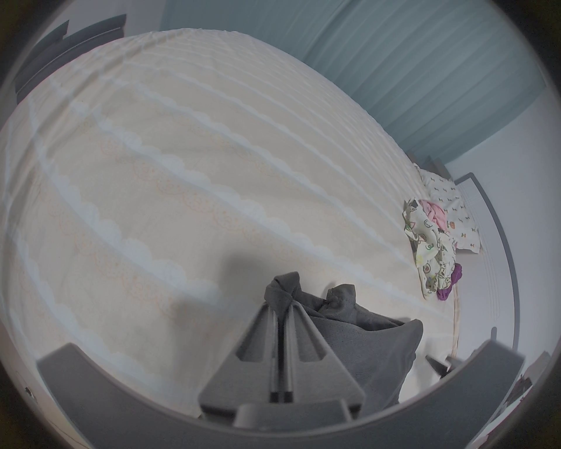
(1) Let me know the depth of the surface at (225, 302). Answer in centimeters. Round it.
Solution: Somewhere near 10 centimeters.
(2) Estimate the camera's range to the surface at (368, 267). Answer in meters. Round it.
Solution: Estimated at 0.19 meters.
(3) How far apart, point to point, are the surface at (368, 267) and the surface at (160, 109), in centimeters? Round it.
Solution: My estimate is 33 centimeters.
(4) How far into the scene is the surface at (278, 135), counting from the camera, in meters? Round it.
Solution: I'd estimate 0.20 meters.
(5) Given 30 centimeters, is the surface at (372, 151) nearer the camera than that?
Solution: no
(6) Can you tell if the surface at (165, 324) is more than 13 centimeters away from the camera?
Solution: no
